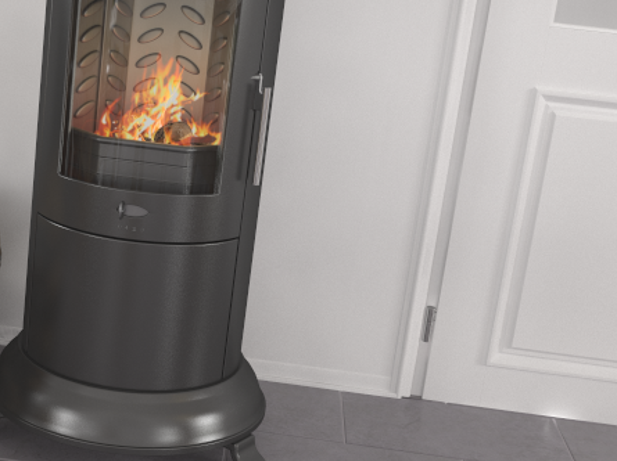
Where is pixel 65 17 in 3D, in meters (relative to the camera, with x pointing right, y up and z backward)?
(-0.44, 0.39, -2.23)

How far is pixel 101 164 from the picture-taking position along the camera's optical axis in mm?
2240

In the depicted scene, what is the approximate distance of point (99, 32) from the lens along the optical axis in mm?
2188

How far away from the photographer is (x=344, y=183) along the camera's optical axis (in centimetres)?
286

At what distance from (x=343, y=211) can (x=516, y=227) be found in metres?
0.39

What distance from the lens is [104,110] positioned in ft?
7.27

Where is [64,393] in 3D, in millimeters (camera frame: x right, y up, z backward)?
(-470, -317, -2338)

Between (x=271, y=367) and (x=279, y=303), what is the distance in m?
0.16

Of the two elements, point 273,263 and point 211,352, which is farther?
point 273,263

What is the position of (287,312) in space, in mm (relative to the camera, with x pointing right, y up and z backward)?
(-51, -194, -2934)

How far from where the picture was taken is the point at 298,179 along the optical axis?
2.85m

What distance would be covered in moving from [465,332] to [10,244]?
110cm

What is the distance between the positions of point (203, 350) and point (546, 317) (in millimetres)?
935

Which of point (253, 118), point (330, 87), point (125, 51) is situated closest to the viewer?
point (125, 51)

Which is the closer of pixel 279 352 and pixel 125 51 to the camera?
pixel 125 51

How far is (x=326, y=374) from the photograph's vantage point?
2.97 metres

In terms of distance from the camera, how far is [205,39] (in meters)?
2.20

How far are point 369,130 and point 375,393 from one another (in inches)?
25.0

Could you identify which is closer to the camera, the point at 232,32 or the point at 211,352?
the point at 232,32

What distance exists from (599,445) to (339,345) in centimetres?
63

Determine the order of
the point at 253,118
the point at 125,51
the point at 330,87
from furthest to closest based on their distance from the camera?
the point at 330,87
the point at 253,118
the point at 125,51

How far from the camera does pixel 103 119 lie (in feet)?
7.28

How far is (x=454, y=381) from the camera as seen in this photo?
299 centimetres
